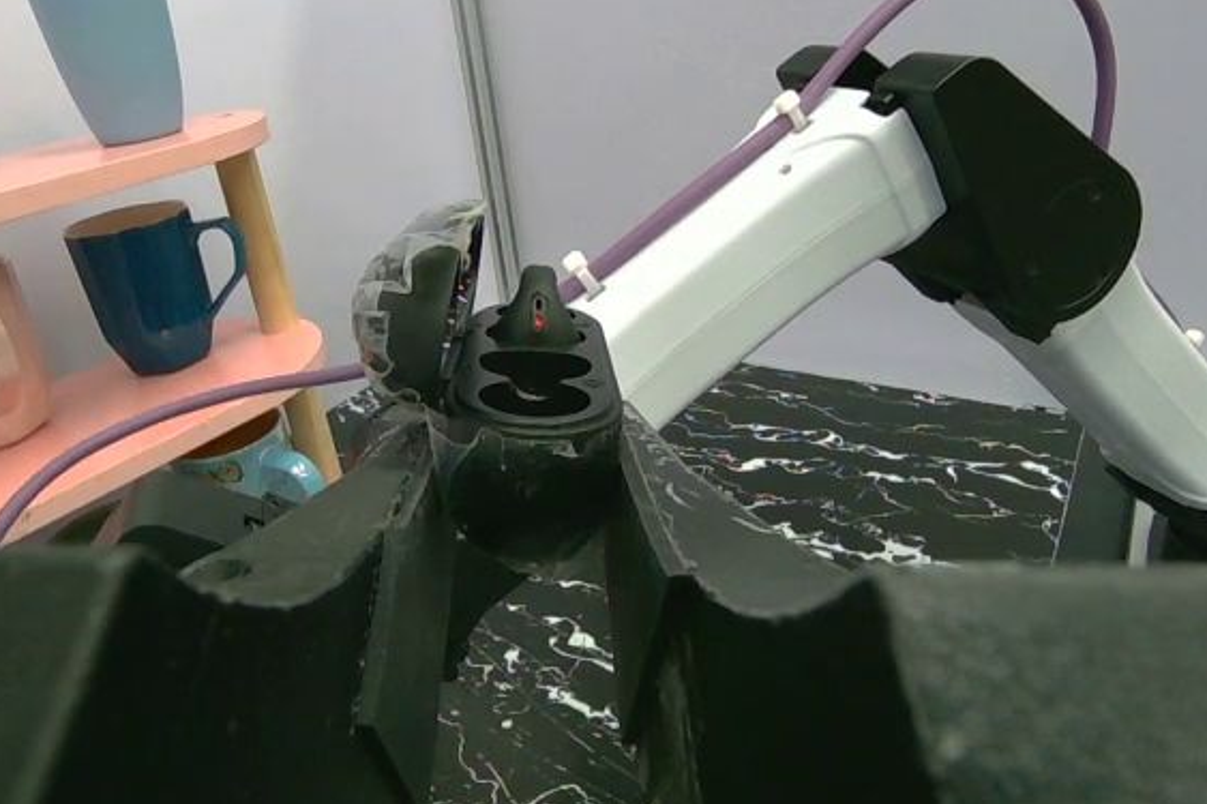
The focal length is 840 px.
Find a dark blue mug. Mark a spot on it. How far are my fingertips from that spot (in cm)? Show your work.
Where the fingertips would meet: pixel (528, 419), depth: about 14.9 cm
Dark blue mug: pixel (138, 260), depth: about 55.9 cm
Forward = object depth - fingertip depth = 55.9 - 14.9 = 41.0 cm
Right of the fingertips: about -26.8 cm
Down from the fingertips: about -5.3 cm
Straight-line distance = sqrt(forward^2 + right^2 + down^2) = sqrt(41.0^2 + (-26.8)^2 + (-5.3)^2) = 49.3 cm
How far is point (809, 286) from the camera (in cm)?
29.7
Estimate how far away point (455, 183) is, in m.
1.07
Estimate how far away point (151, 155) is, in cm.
48.0
